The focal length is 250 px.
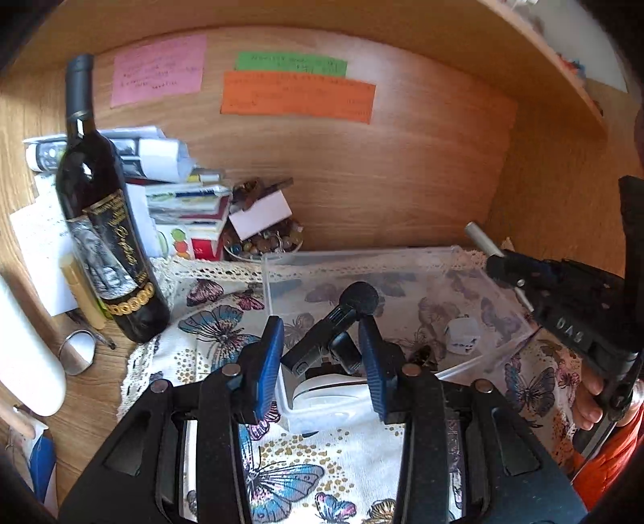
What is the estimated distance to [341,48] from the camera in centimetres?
23.6

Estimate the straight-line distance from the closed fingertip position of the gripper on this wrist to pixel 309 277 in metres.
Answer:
0.195

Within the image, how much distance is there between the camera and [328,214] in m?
0.386

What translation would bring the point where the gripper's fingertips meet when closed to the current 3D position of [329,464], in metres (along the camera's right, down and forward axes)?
(0.005, 0.127, 0.016)

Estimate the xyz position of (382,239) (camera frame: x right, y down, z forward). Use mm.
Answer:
(109, -38, 436)

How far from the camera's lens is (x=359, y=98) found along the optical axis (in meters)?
0.287

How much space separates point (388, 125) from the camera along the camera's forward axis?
318 millimetres

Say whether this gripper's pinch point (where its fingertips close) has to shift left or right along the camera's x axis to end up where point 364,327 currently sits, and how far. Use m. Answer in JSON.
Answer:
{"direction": "right", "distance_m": 0.020}

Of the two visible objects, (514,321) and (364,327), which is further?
(514,321)

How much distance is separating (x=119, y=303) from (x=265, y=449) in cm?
18.4

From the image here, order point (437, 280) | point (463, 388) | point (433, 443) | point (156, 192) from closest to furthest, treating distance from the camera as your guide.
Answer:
point (433, 443) < point (463, 388) < point (156, 192) < point (437, 280)

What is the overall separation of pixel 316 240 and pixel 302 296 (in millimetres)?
134

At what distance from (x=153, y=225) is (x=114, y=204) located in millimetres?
66

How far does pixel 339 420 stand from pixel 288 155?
319 mm

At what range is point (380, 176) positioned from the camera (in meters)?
0.366

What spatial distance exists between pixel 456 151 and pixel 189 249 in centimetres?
43.6

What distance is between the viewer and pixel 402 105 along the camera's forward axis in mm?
300

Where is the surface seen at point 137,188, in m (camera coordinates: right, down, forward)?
(-0.173, -0.067, 0.175)

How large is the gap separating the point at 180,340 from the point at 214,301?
0.064 meters

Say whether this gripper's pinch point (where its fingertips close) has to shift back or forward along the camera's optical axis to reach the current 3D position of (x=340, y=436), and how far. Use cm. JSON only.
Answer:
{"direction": "forward", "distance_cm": 3.5}

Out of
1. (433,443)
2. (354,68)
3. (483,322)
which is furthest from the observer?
(483,322)

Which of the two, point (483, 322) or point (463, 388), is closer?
point (463, 388)

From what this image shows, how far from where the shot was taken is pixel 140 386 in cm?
16.6

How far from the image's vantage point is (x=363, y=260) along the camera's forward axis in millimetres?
355

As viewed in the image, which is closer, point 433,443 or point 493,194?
point 433,443

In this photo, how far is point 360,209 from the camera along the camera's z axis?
1.293ft

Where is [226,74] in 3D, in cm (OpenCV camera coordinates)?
(-12.3, -23.6, 23.2)
